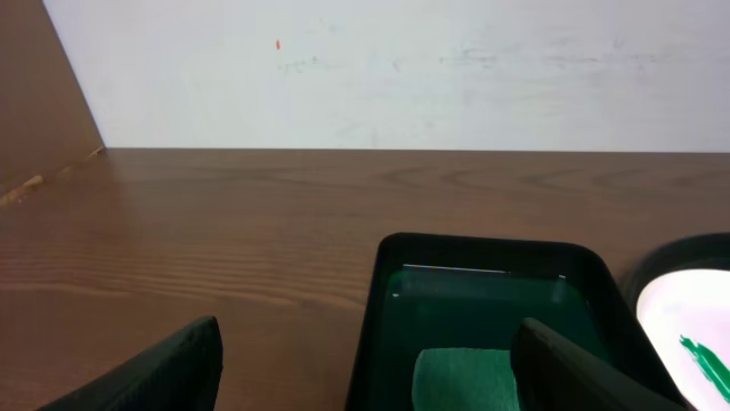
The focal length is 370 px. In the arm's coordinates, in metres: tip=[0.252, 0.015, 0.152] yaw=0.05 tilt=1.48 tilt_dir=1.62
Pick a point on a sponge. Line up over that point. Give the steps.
Sponge: at (462, 383)
Where the gripper would land: below the image
Error right in the image ≈ 0.055 m
Error up in the image ≈ 0.072 m
Image right, in the arm's axes = (cos(yaw), sin(yaw)) = (cos(0.05), sin(0.05)) = (0.999, 0.050)
Image up, in the arm's axes = (-sin(yaw), cos(yaw)) = (-0.050, 0.999)
Move = error right × image right + error up × image up = 0.055 × (0.999, 0.050) + 0.072 × (-0.050, 0.999) = (0.051, 0.075) m
Goal = tip + move = (0.252, 0.015) + (0.051, 0.075) = (0.303, 0.090) m
Length of the move = √(0.051² + 0.075²) = 0.091 m
Lined up before moving (within 0.02 m)? 0.091 ≥ 0.02, so no
